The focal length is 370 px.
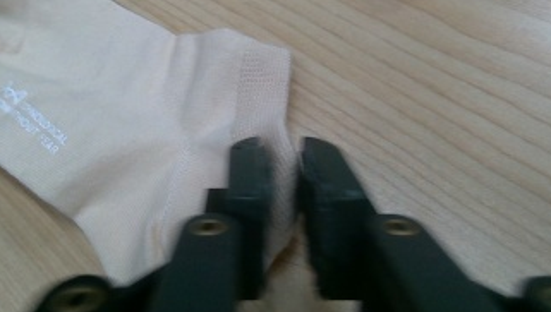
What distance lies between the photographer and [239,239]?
67 mm

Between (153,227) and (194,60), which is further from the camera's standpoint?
(194,60)

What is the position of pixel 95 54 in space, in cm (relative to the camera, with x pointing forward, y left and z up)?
(14.2, 7.1, 4.0)

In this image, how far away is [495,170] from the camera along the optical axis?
11.7 centimetres

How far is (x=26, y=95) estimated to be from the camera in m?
0.13

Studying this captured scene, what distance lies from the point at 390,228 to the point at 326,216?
0.01 metres

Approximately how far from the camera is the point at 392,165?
0.395ft

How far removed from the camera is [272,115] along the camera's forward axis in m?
0.11

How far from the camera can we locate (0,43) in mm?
150

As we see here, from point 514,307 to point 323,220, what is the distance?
0.03 metres

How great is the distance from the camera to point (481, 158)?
11.9 cm

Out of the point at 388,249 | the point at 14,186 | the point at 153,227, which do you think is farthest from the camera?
the point at 14,186

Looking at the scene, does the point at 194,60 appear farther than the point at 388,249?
Yes

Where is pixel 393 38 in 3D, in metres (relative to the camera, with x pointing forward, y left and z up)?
(0.141, -0.044, 0.044)

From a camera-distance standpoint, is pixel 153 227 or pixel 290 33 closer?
pixel 153 227

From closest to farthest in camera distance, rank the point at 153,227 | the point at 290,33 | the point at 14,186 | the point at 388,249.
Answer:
1. the point at 388,249
2. the point at 153,227
3. the point at 14,186
4. the point at 290,33

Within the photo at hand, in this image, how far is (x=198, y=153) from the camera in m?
0.11

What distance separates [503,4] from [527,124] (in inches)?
2.04

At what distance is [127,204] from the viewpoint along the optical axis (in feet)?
0.34

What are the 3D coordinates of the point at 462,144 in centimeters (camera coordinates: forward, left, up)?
(12.1, -5.9, 0.4)

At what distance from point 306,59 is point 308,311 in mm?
87

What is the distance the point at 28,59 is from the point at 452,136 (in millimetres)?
163

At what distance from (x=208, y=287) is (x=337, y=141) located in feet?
0.26
